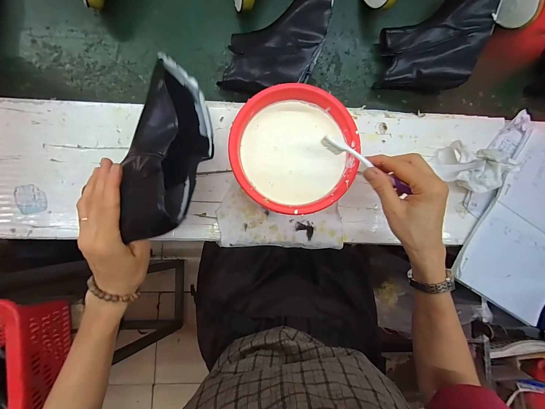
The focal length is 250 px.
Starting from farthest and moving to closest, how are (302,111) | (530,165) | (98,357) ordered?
1. (530,165)
2. (302,111)
3. (98,357)

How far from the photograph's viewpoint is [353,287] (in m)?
0.469

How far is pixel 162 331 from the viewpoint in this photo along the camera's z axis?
1000 millimetres

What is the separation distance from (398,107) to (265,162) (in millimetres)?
304

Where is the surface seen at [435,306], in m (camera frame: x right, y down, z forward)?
(0.206, 0.129, 0.308)

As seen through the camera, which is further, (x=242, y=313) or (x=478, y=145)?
(x=478, y=145)

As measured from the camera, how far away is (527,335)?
1.782 feet

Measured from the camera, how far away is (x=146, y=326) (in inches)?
43.67

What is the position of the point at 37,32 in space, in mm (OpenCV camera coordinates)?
(-446, -327, 471)

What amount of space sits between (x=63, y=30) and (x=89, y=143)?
255 millimetres

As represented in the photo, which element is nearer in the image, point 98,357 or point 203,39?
point 98,357

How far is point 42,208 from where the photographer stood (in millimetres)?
410

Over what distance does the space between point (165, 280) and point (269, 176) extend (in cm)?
97.1

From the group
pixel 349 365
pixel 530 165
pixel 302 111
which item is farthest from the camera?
pixel 530 165

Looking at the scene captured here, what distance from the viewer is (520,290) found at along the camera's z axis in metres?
0.461

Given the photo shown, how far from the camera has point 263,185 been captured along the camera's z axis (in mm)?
378

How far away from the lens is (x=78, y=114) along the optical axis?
41.9cm

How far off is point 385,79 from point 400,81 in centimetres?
2.8

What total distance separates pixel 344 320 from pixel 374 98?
415 millimetres

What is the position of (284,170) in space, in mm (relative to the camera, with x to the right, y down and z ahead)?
(19, -54, 385)

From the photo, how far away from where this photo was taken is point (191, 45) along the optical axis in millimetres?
488

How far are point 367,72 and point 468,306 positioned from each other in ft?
1.590

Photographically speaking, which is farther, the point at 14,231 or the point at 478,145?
the point at 478,145
